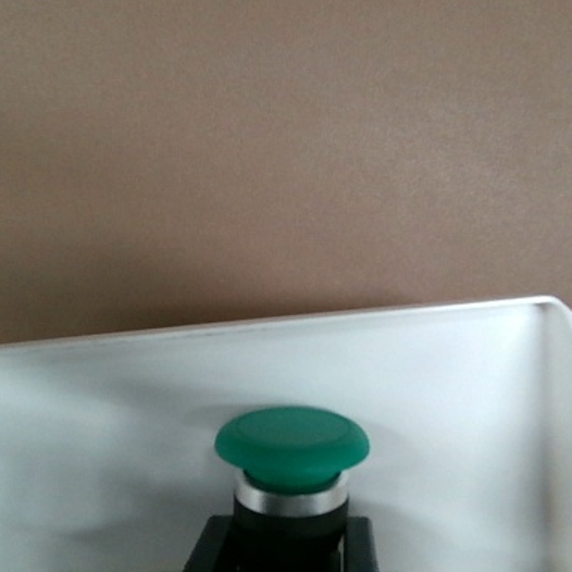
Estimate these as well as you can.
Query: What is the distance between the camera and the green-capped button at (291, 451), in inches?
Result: 6 inches
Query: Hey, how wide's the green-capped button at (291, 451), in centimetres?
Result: 4 centimetres
